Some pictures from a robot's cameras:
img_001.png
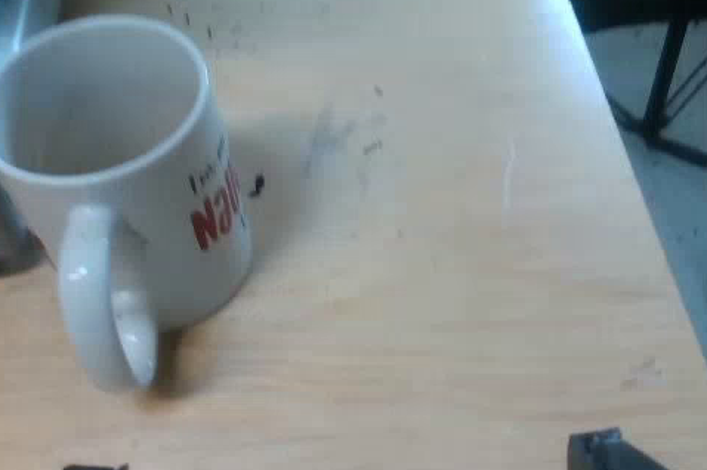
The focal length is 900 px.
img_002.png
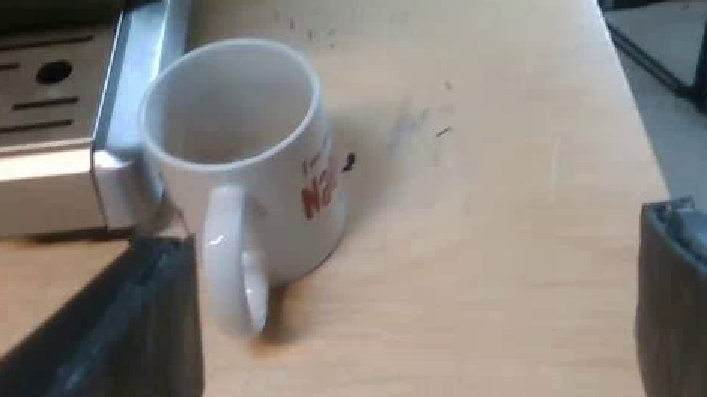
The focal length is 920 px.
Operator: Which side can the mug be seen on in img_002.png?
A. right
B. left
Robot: B
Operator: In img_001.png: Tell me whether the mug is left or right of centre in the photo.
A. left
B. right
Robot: A
